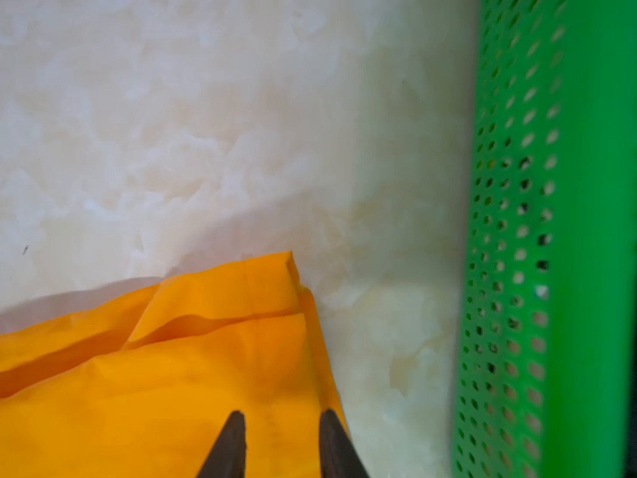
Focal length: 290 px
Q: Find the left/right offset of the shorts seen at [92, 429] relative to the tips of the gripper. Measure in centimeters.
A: Best guess: 9.2 cm left.
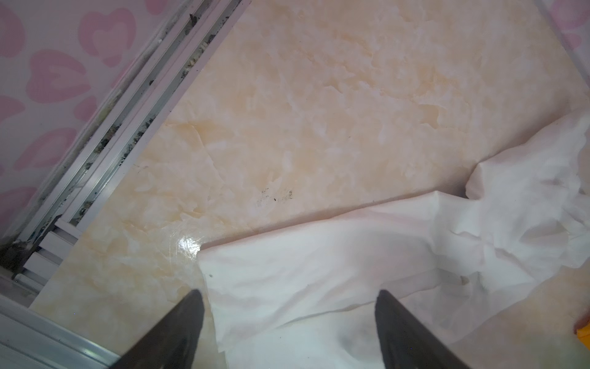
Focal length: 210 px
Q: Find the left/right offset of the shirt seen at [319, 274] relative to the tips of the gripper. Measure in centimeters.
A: Best guess: 4.5 cm right.
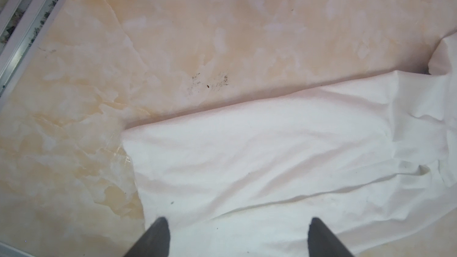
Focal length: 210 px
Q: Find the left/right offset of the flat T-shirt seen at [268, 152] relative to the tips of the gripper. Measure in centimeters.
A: Best guess: 4.1 cm right.
